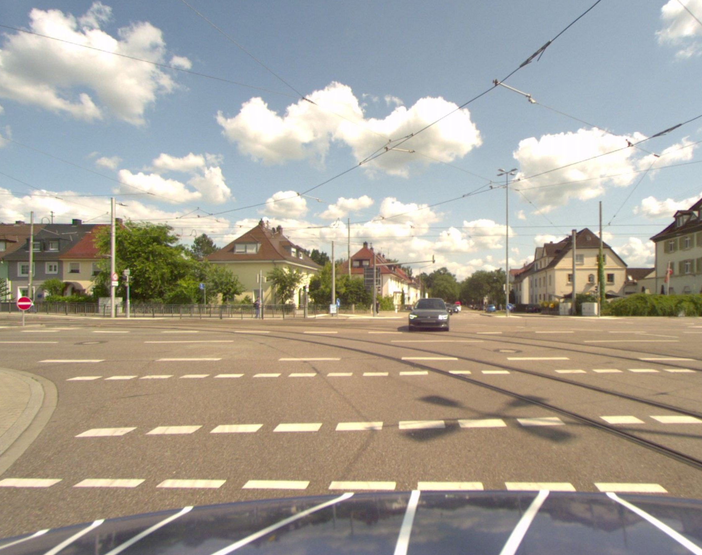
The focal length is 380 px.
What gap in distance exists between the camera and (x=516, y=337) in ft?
44.3

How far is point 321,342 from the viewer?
13458mm

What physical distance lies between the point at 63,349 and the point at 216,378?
8247mm

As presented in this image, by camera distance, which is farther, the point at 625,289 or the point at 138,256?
the point at 625,289

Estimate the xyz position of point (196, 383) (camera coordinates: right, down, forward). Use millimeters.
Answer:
(-2890, 2071, 7871)

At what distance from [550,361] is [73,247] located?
2261 inches

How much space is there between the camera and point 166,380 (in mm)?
8342

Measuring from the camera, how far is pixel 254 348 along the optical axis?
12.3 metres

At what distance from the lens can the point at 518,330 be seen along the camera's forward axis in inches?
636

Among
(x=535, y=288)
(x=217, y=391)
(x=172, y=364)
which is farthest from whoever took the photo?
(x=535, y=288)

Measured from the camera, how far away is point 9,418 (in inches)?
243

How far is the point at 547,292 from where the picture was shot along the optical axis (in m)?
59.0

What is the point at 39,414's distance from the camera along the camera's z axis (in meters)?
6.41

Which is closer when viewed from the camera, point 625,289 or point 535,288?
point 625,289

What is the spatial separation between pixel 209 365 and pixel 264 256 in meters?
37.6

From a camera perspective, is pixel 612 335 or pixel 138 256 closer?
pixel 612 335

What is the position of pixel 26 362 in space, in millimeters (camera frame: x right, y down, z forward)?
(-8212, 2259, 11361)

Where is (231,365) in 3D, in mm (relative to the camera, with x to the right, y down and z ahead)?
(-2753, 2131, 9599)

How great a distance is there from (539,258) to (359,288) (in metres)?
38.4

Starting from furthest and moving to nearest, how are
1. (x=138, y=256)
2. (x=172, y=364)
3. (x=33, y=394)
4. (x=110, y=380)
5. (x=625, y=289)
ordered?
(x=625, y=289)
(x=138, y=256)
(x=172, y=364)
(x=110, y=380)
(x=33, y=394)

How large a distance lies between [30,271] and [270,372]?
55226 mm

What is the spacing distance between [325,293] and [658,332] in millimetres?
34900

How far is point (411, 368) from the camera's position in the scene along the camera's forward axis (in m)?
8.26
